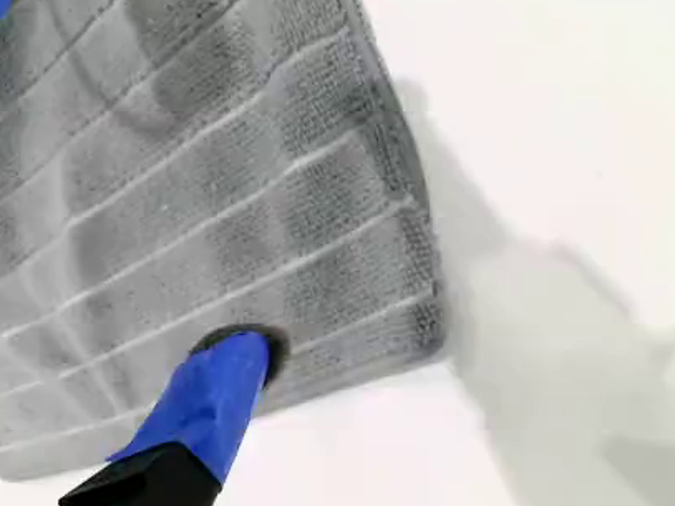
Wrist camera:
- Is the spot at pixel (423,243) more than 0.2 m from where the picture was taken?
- no
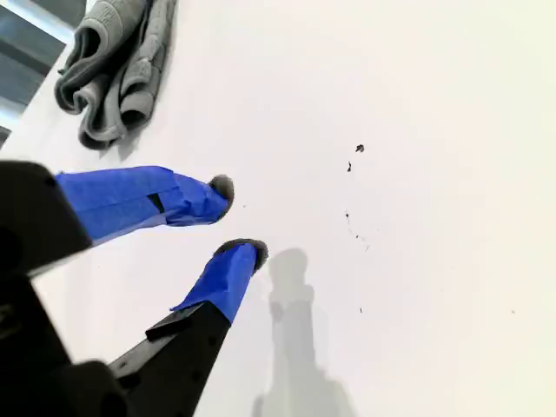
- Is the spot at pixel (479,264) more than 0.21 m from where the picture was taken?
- no
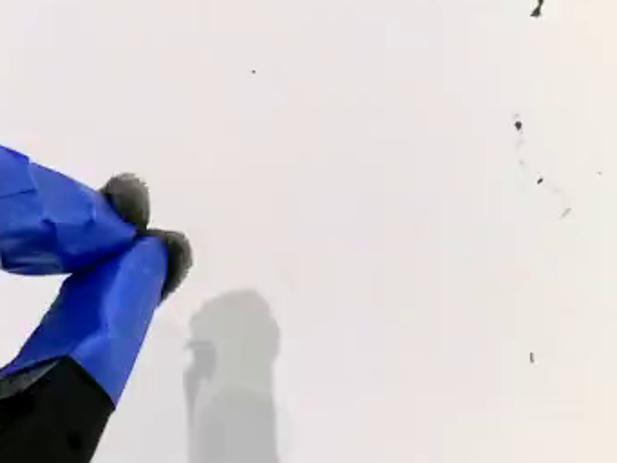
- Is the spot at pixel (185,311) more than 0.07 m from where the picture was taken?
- yes
